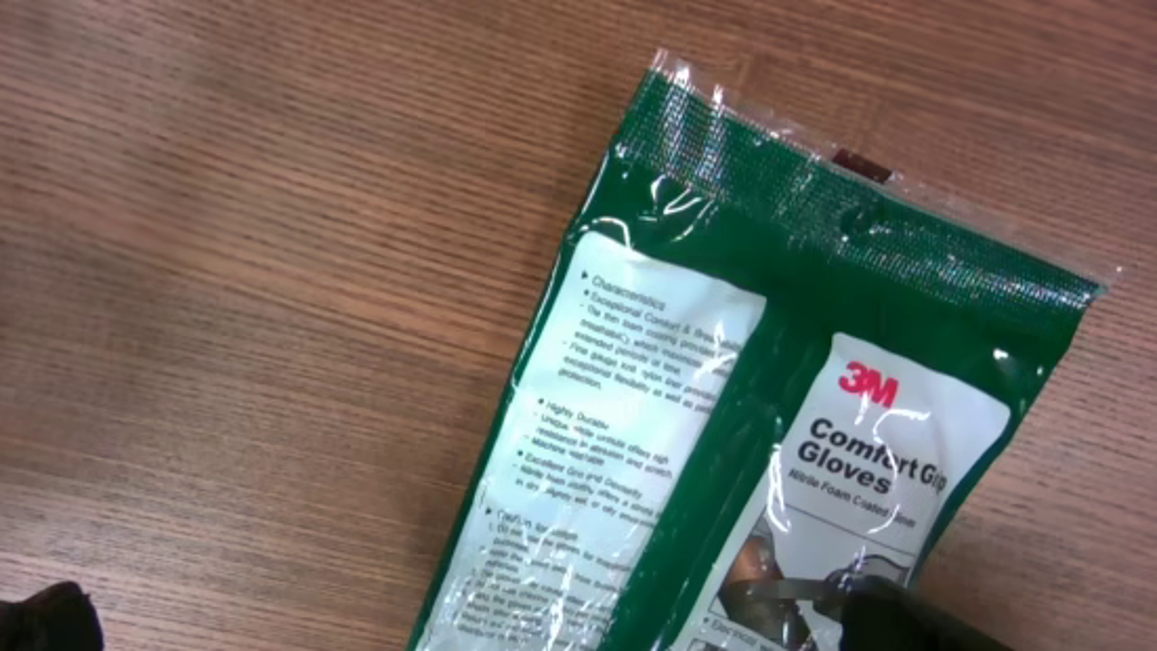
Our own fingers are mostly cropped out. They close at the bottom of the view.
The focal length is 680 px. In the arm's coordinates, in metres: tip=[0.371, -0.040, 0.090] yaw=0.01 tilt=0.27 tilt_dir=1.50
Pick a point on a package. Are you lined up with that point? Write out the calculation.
Package: at (794, 345)
Spot straight below the gripper: (476, 432)
Error right in the image ≈ 0.082 m
Error up in the image ≈ 0.028 m
Image right, in the arm's axes = (cos(yaw), sin(yaw)) = (cos(0.01), sin(0.01)) = (1.000, 0.010)
Image up, in the arm's axes = (-sin(yaw), cos(yaw)) = (-0.010, 1.000)
Move = error right * image right + error up * image up = 0.082 * (1.000, 0.010) + 0.028 * (-0.010, 1.000) = (0.082, 0.029) m
Target = tip + move = (0.371, -0.040) + (0.082, 0.029) = (0.453, -0.011) m
Length of the move = sqrt(0.082^2 + 0.029^2) = 0.087 m
Lined up (within 0.02 m)? 0.087 >= 0.02, so no
